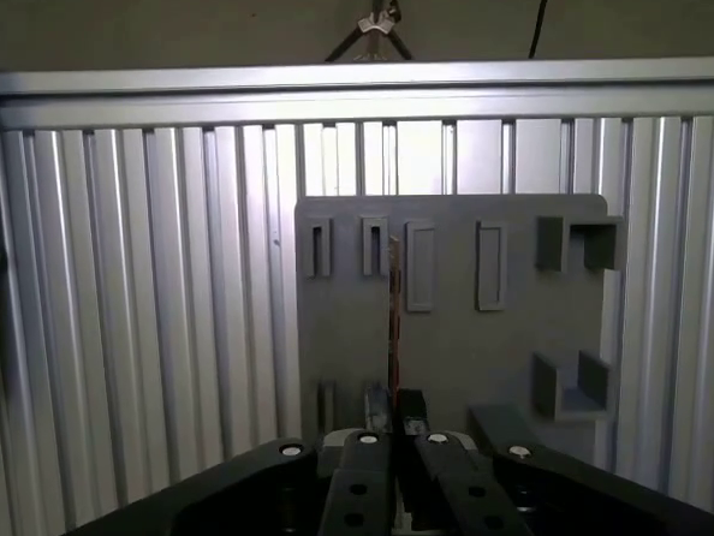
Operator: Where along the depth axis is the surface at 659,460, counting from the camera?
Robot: 340 millimeters
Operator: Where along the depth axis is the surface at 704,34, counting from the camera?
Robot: 1073 millimeters
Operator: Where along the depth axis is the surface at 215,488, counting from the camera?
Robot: 95 millimeters
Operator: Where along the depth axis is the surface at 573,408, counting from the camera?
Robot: 295 millimeters
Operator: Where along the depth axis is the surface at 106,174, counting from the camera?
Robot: 315 millimeters
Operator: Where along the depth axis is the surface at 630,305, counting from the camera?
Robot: 328 millimeters
